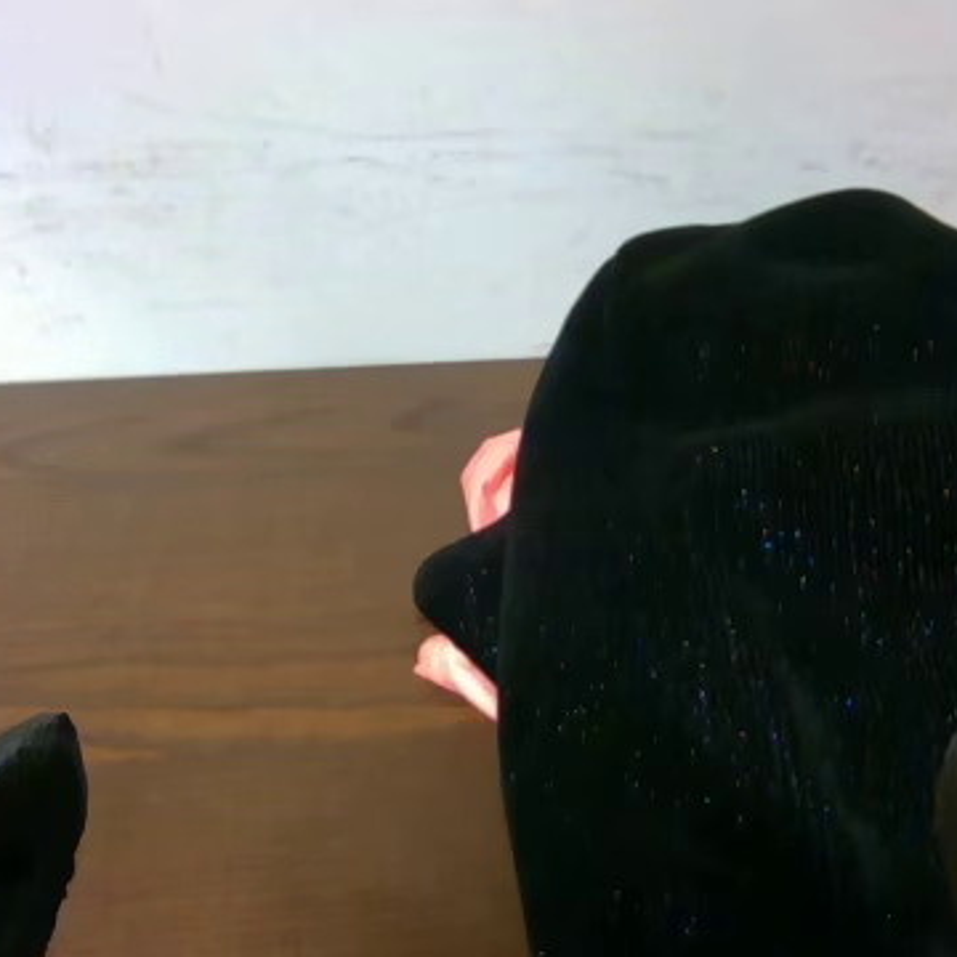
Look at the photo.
does the tool need to go right to center on the black glittery garment at (939,490)
Yes
What is the distance between the camera and the black glittery garment at (939,490)? Reply in plain English.
About 242mm from the camera.
